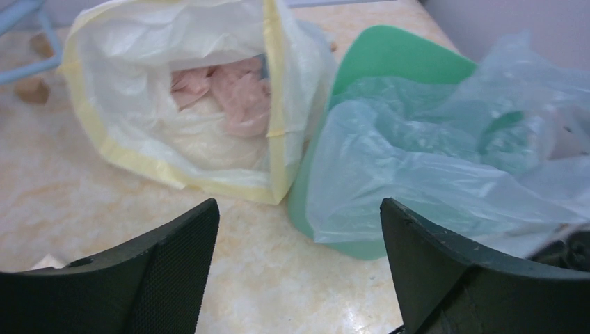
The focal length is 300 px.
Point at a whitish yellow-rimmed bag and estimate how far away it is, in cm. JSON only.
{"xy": [136, 38], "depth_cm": 35.7}
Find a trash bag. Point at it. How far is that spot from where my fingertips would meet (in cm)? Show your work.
Where the fingertips would meet: pixel (299, 206), depth ~ 14.9 cm
Trash bag: pixel (441, 146), depth ~ 24.6 cm
Ahead = object depth - fingertip depth = 24.6 - 14.9 = 9.7 cm
Right of the fingertips ~ 11.6 cm
Down from the fingertips ~ -3.6 cm
Distance = sqrt(ahead**2 + right**2 + down**2) = sqrt(9.7**2 + 11.6**2 + (-3.6)**2) = 15.5 cm
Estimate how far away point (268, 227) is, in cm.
47.2
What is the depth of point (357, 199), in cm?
23.1
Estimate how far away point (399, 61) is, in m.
0.37
